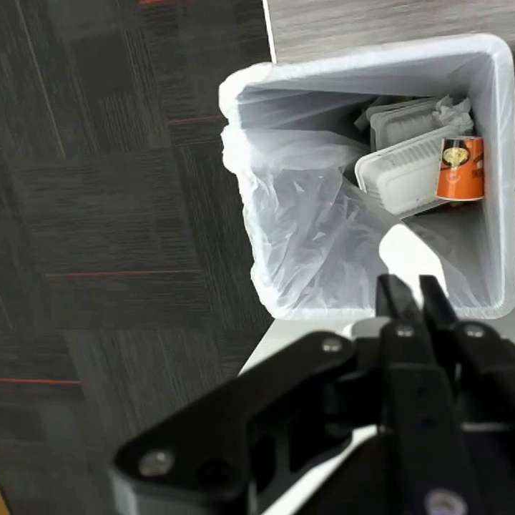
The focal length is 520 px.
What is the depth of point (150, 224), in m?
1.755
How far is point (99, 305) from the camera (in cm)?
195.7
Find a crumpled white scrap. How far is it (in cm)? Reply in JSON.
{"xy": [454, 116], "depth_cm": 107.0}
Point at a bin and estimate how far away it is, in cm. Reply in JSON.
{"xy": [506, 235], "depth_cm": 69.6}
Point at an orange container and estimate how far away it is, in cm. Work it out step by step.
Position in the image: (460, 175)
Edges: (460, 137), (460, 201)
Apparent size = 201 - 137 = 64 px
Actual size ~ 11.7 cm
Distance = focal length * actual size / apparent size = 520 * 11.7 / 64 = 95.1 cm
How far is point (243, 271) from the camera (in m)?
1.729
